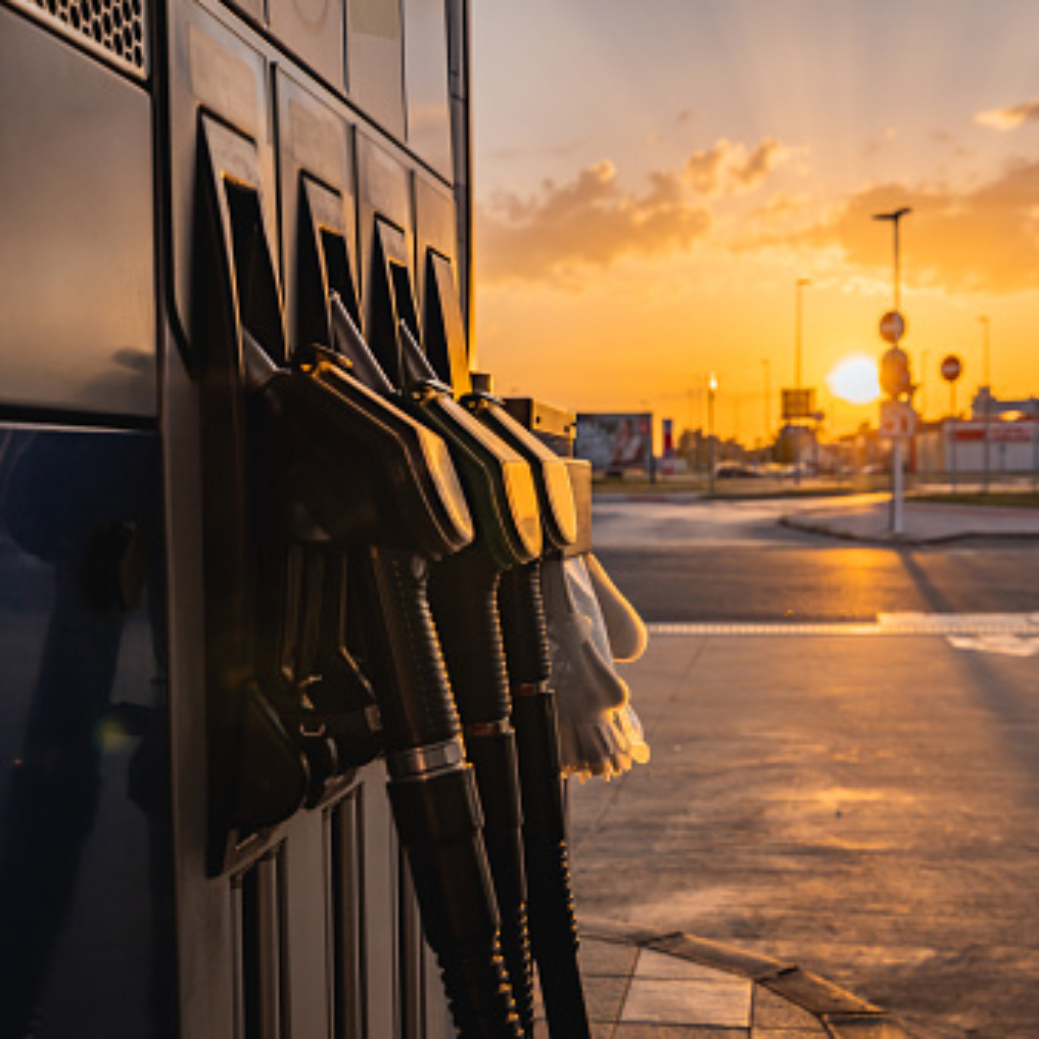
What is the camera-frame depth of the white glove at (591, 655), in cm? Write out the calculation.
Opposite edges: (584, 557), (605, 778)
Actual size across the line of sight ≈ 39.3 cm
Apparent size = √((605 − 584)² + (778 − 557)²) = 222 px
Focal length ≈ 1340 px
Depth = focal length × actual size ÷ apparent size = 1340 × 39.3 ÷ 222 = 237.2 cm
